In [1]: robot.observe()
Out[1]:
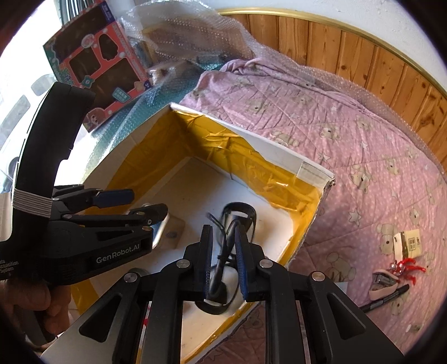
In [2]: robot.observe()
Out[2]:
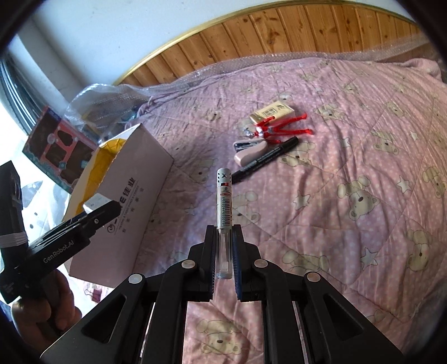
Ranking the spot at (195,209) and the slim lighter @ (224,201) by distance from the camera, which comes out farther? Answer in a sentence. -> The spot at (195,209) is the more distant one.
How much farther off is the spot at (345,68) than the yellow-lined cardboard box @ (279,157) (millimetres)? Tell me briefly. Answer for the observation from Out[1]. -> by 132 mm
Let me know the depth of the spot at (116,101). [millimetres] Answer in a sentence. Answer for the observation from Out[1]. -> It's 457 mm away.
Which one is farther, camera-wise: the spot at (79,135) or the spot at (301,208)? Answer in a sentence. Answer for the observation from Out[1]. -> The spot at (79,135) is the farther one.
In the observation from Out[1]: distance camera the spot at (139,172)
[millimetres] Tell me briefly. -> About 240 mm from the camera.
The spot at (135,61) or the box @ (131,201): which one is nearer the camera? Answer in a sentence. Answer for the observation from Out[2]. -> The box @ (131,201) is the nearer one.
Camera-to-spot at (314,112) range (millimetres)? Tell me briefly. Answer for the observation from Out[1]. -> 344 mm or so.
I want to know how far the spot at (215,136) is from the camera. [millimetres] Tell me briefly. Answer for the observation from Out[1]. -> 203 mm from the camera.
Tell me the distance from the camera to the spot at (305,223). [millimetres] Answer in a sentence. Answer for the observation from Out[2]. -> The depth is 193 mm.
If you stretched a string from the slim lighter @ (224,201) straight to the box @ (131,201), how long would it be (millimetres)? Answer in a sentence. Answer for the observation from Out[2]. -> That's roughly 223 mm.
